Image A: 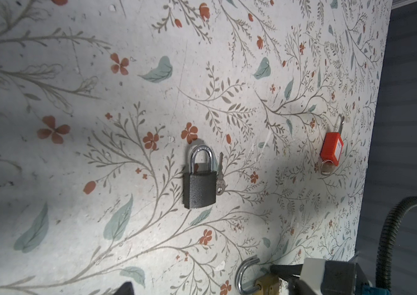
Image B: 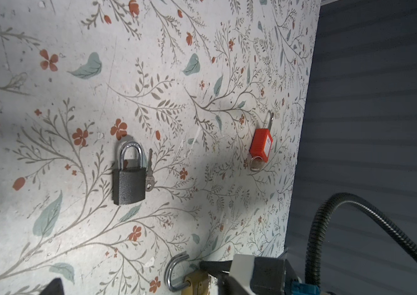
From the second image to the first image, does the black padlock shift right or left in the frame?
right
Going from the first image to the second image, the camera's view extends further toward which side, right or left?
right
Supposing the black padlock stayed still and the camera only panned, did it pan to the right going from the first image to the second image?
yes
